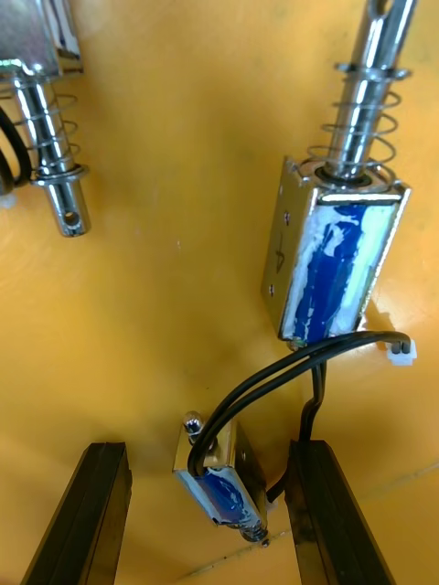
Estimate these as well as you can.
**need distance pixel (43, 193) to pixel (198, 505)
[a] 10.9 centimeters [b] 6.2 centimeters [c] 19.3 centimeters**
[a]

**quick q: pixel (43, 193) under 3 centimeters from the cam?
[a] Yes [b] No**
[b]

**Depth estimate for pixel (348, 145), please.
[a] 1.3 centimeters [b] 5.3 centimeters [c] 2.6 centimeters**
[b]

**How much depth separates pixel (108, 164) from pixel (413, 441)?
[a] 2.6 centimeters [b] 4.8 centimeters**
[b]

